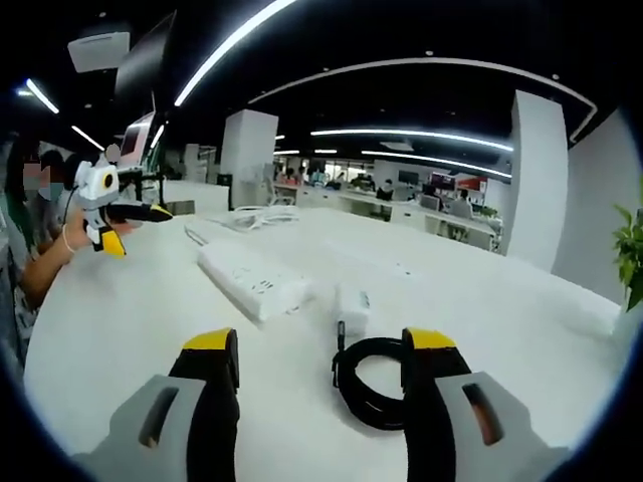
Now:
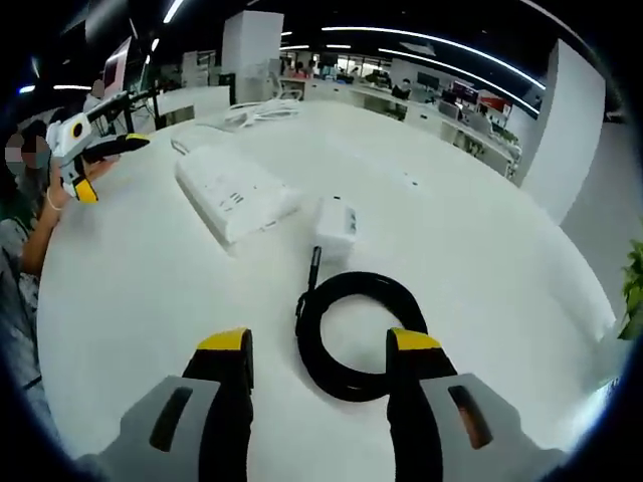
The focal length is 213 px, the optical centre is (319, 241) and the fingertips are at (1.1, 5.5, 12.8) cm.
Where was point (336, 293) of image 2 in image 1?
[362, 353]
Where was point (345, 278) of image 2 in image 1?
[367, 342]
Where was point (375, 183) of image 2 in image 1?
[374, 275]
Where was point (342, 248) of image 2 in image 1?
[360, 321]
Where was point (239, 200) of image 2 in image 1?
[269, 286]
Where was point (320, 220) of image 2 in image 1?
[341, 299]
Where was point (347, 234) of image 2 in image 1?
[363, 309]
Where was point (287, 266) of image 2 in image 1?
[315, 340]
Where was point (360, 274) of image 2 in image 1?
[378, 338]
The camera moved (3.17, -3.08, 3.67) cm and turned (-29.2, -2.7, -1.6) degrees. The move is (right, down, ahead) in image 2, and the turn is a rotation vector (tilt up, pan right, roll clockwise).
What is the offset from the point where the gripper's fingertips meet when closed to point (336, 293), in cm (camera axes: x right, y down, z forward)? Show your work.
In image 1: (362, 353)
Lens distortion: too large to triangulate
Depth ≈ 14.9 cm
Right of the camera ≈ 1.2 cm
Down from the camera ≈ 3.8 cm
From the fingertips = (right, down, depth) − fingertips = (1.2, 3.8, 14.9) − (1.1, 5.5, 12.8) = (0.1, -1.7, 2.1) cm
Between the fingers? no
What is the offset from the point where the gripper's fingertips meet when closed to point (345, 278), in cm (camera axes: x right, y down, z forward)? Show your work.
In image 1: (367, 342)
Lens distortion: too large to triangulate
Depth ≈ 15.5 cm
Right of the camera = (x − centre x) × depth ÷ focal length = (345 − 319) × 15.5 ÷ 213 = 1.9 cm
Down from the camera = (y − centre y) × depth ÷ focal length = (278 − 241) × 15.5 ÷ 213 = 2.7 cm
From the fingertips = (right, down, depth) − fingertips = (1.9, 2.7, 15.5) − (1.1, 5.5, 12.8) = (0.8, -2.8, 2.7) cm
Between the fingers? no
